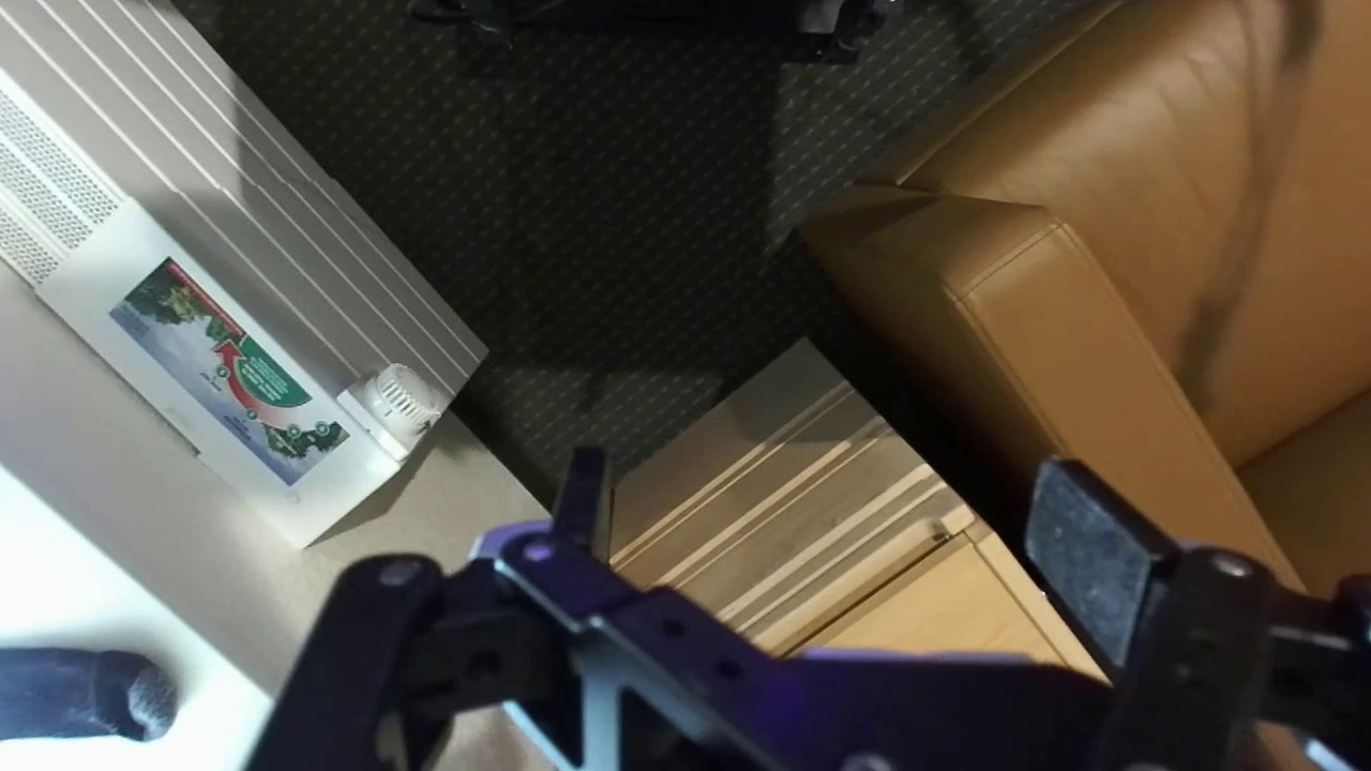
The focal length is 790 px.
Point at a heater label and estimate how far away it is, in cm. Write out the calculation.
Position in the image: (168, 314)
Endpoints: (200, 403), (259, 343)
Apparent span = √((259 - 200)² + (403 - 343)²) = 84 px
Physical span ≈ 7.7 cm
Distance = focal length × physical span / apparent span = 790 × 7.7 / 84 = 72.4 cm
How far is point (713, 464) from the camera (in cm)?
107.2
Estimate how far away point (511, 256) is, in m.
1.276
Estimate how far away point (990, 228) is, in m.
0.631
